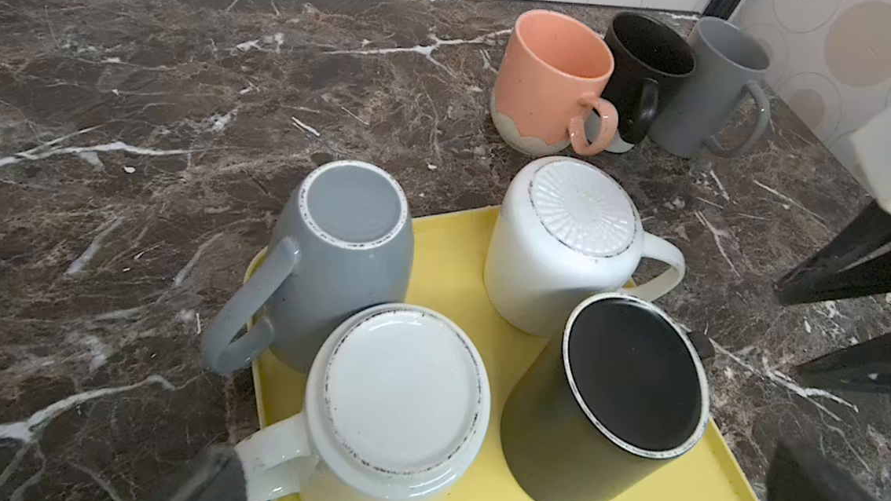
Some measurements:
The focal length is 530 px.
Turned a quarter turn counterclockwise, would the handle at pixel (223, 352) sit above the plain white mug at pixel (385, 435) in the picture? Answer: no
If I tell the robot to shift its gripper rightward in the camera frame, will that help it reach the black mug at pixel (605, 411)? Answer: yes
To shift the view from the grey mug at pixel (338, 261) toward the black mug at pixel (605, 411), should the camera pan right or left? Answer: right
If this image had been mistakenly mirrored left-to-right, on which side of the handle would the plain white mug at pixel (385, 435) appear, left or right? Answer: left
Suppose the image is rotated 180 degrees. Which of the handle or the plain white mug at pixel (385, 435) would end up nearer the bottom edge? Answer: the handle
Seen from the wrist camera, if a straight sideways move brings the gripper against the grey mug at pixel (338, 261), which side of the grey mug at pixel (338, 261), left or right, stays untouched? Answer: left
